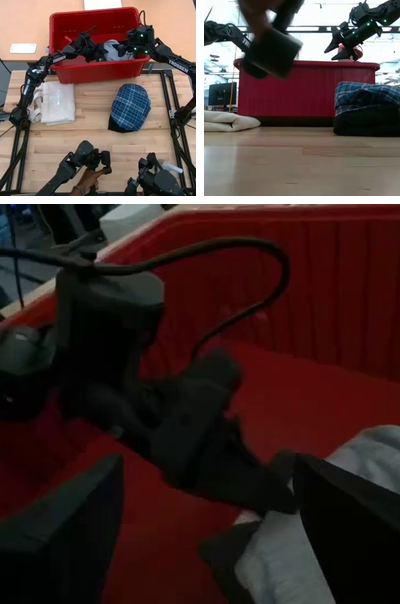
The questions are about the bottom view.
can u tell if the grey garment @ column 398, row 481 is left or right of gripper

right

How far in front of the end effector tip, along its axis, is the grey garment @ column 398, row 481, in inches?

4.6

Vertically, in the gripper's view, how far is the grey garment @ column 398, row 481 from the jaws' center line, in inches? Positive means down.

3.1

